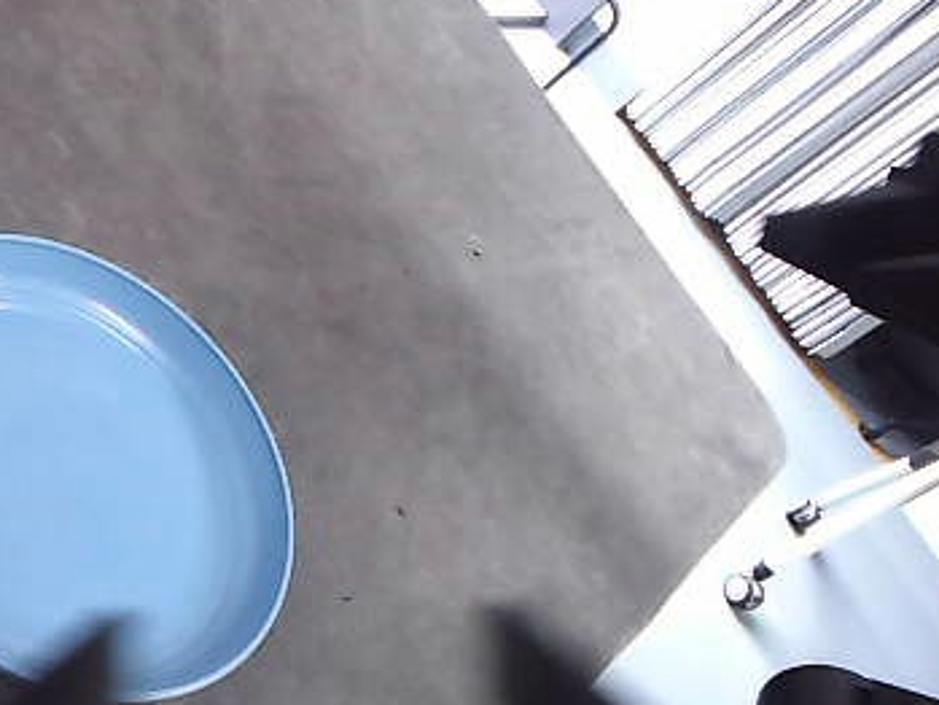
What direction should the gripper shift laterally to get farther from the blue plate at <55, 453>? Answer: Right
Would 10 cm of travel straight ahead put the fingertips short of the blue plate at <55, 453>? Answer: Yes
